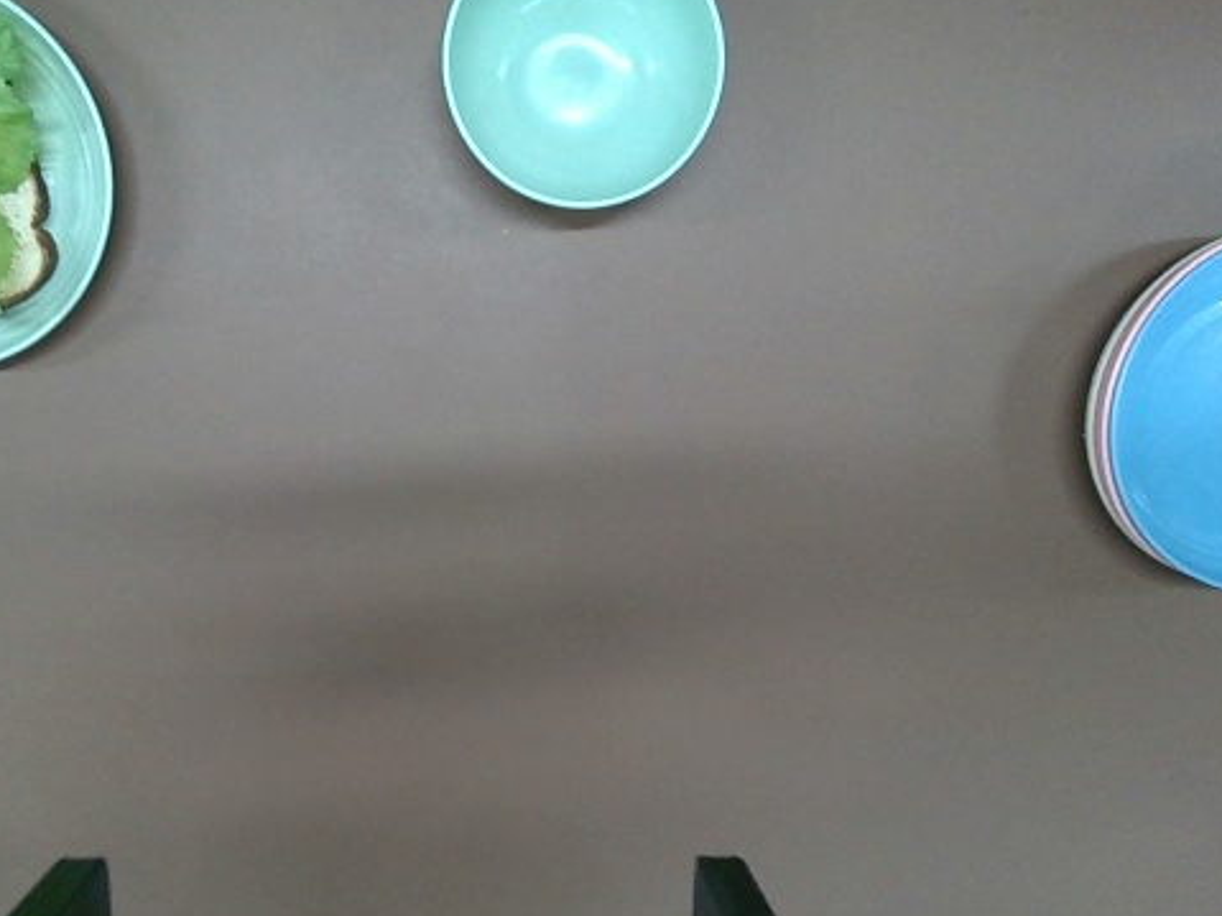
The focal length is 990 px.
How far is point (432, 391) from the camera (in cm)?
55.2
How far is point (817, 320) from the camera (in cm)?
54.6
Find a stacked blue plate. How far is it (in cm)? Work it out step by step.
Pixel: (1200, 404)
Edges: (1179, 261), (1179, 572)
Apparent size = 572 - 261 = 311 px
Actual size ≈ 17.1 cm
Depth = focal length * actual size / apparent size = 990 * 17.1 / 311 = 54.4 cm
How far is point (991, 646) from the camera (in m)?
0.59
